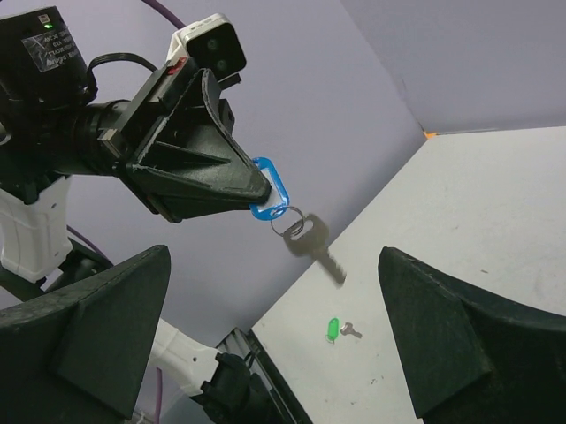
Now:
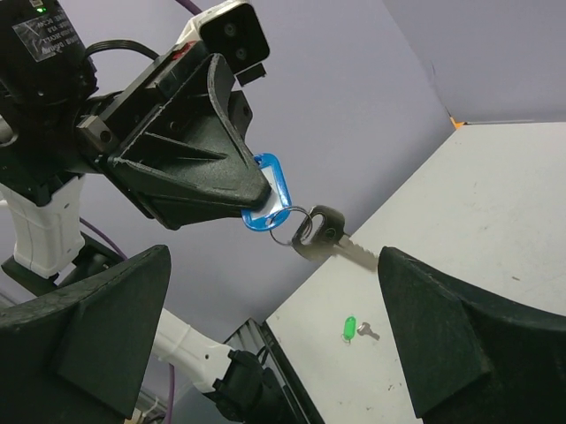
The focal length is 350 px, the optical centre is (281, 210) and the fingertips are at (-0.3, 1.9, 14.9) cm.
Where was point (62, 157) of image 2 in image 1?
[53, 158]
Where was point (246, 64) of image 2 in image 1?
[225, 73]
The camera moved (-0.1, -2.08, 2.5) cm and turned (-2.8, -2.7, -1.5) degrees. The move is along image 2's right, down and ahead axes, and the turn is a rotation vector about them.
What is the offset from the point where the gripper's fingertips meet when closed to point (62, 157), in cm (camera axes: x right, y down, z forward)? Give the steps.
Match in image 1: (53, 158)
Lens distortion: small
With the camera's turn undone = (53, 158) rotated by (2.8, 2.7, 1.5) degrees = (76, 136)
Disparity in y = 136 − 157 = -21 px
Pixels from centre = 136 − 210 = -74 px
Depth = (focal length × move down − pixels from centre × move ahead) ÷ disparity = (350 × (-2.08) − (-74) × 2.5) ÷ (-21) = (-728 − (-185)) ÷ (-21) = -543 ÷ (-21) = 25.9 cm
Right of the camera ≈ -16.4 cm
Down from the camera ≈ -4.0 cm
From the fingertips = (right, down, depth) − fingertips = (-16.4, -4.0, 25.9) − (-0.3, 1.9, 14.9) = (-16.1, -5.9, 11.0) cm
Between the fingers? no
